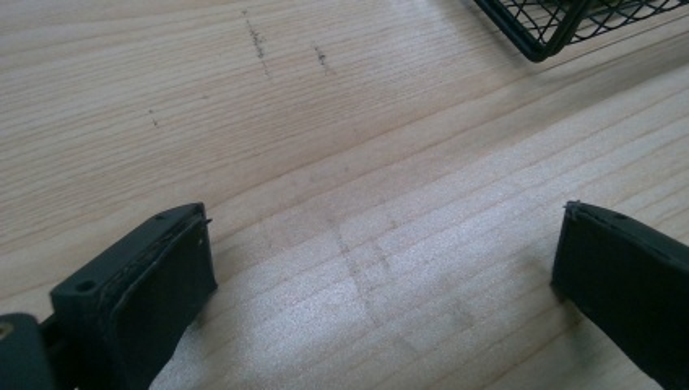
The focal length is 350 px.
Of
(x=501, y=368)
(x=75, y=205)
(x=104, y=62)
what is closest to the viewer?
(x=501, y=368)

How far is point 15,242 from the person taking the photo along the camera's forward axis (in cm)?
10.1

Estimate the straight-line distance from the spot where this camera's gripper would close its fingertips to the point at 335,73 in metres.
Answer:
0.057

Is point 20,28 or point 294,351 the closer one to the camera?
point 294,351

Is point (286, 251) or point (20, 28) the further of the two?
point (20, 28)

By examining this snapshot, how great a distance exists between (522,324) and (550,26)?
0.117 m

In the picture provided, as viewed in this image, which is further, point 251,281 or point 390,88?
point 390,88

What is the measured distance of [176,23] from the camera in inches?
5.66

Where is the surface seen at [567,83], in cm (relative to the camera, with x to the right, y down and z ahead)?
(8.1, -4.1, 12.7)

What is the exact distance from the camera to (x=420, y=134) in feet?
0.387

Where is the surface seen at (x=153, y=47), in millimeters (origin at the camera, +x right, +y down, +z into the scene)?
(-75, -58, 137)

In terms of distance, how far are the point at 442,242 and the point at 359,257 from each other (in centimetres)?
2.4

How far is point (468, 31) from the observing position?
14.0cm

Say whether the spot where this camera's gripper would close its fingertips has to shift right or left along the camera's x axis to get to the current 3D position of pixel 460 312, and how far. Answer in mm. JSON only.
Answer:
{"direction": "right", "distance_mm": 21}

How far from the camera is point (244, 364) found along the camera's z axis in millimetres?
87

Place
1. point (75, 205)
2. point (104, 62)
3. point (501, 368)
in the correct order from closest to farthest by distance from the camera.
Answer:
point (501, 368) < point (75, 205) < point (104, 62)

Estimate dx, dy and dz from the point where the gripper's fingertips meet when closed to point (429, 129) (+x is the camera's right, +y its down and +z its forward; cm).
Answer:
(1.9, -3.0, 0.5)

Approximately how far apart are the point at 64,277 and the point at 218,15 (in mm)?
112

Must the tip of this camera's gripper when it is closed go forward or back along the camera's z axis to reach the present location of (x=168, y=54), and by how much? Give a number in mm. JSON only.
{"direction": "forward", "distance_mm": 22}

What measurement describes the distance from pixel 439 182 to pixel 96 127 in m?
0.116

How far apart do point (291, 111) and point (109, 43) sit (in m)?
0.083

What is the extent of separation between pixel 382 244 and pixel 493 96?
69 mm

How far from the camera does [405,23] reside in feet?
0.468

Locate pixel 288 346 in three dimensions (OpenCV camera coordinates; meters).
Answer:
(-0.014, 0.038, 0.088)

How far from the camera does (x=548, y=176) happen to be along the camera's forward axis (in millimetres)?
110

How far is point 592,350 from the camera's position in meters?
0.087

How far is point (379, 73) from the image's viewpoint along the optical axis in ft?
0.428
